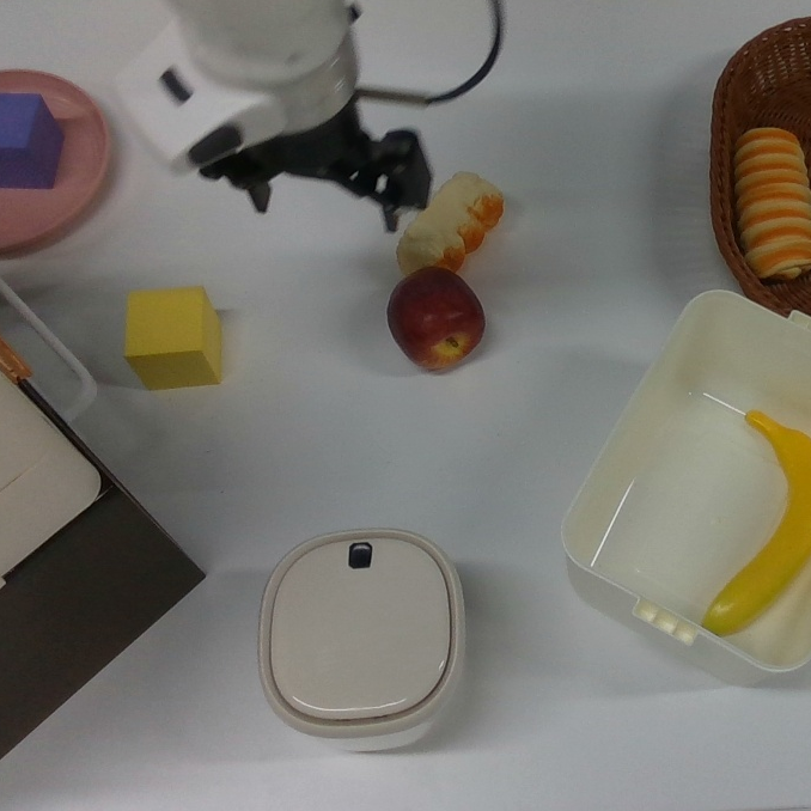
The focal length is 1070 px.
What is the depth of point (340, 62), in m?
0.55
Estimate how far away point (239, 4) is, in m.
0.48
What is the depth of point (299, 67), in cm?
53.3
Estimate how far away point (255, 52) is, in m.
0.52
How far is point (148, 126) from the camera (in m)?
0.55
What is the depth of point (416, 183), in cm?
67.5
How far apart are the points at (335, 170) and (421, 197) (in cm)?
6.0
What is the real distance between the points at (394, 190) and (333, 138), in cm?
9.4
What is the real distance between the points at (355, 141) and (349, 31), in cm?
10.2
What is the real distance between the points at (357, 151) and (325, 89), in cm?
9.3
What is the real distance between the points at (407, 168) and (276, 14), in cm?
17.3
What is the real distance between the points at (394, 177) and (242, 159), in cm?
10.0
